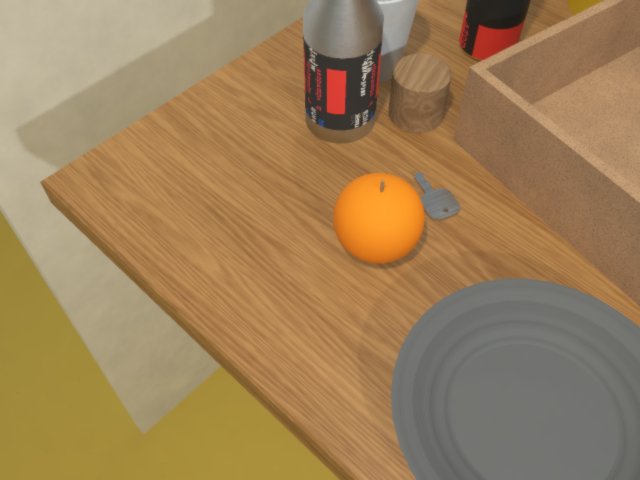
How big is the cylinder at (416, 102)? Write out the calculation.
Actual size ≈ 6.2 cm
Edge pixels: (412, 131), (425, 54)
Apparent size = √((425 - 412)² + (131 - 54)²) = 78 px
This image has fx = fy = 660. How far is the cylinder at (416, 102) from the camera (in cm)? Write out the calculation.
Depth = focal length · actual size / apparent size = 660 · 6.2 / 78 = 52.5 cm
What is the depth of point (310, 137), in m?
0.544
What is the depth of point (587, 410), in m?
0.401
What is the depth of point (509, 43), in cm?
58.1
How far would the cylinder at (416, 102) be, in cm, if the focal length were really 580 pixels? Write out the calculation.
Depth = focal length · actual size / apparent size = 580 · 6.2 / 78 = 46.1 cm
